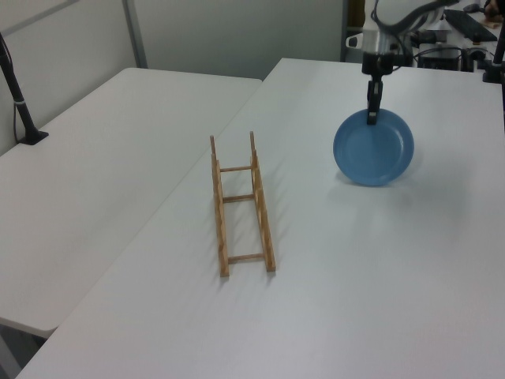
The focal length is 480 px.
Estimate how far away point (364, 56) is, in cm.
117.8
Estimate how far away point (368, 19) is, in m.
1.14
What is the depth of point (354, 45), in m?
1.20
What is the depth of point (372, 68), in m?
1.17
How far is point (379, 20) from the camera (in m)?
1.02
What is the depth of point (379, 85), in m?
1.17
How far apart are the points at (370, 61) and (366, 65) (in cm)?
1.7
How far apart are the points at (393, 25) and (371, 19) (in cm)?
13.5
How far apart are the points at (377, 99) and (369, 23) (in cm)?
17.7
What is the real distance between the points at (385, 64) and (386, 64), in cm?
0.2
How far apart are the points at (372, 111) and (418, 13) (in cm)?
29.8
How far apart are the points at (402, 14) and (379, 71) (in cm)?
19.2
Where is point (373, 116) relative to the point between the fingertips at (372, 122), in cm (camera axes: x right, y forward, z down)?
-0.2, -2.6, -1.3
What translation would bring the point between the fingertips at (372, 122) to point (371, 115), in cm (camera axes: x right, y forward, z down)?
-0.8, -2.5, -1.5
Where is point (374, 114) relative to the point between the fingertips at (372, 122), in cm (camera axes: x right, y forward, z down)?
-0.1, -2.8, -1.6
